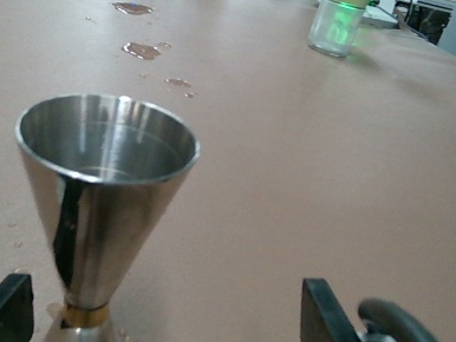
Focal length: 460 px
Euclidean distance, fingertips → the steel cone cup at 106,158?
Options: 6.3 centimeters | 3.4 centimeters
6.3 centimeters
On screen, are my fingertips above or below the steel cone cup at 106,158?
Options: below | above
below
